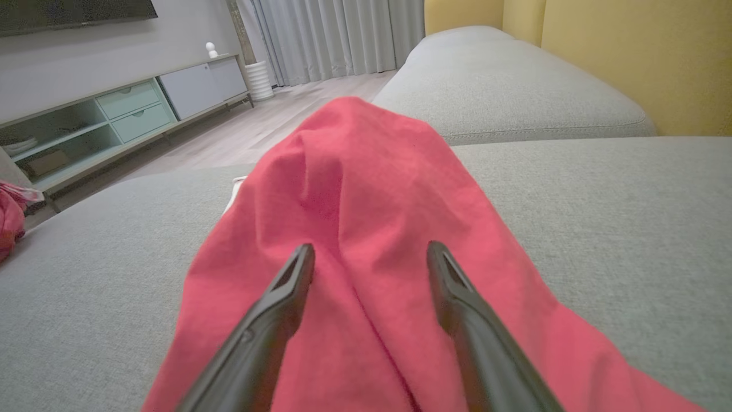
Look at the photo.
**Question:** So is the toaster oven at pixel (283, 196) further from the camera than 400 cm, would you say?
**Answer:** Not in frame.

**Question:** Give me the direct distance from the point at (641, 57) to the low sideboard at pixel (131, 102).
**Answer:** About 246.0 cm.

